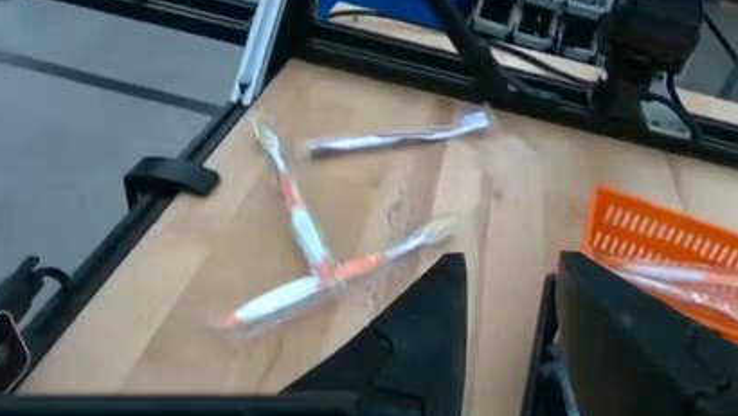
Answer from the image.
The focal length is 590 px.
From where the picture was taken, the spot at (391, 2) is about 210 centimeters away.
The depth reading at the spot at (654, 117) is 60 centimeters.
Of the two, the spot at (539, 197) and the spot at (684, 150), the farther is the spot at (684, 150).
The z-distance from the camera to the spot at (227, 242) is 42 centimeters.
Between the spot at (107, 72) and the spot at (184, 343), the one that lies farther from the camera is the spot at (107, 72).
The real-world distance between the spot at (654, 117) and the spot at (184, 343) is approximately 51 centimeters.
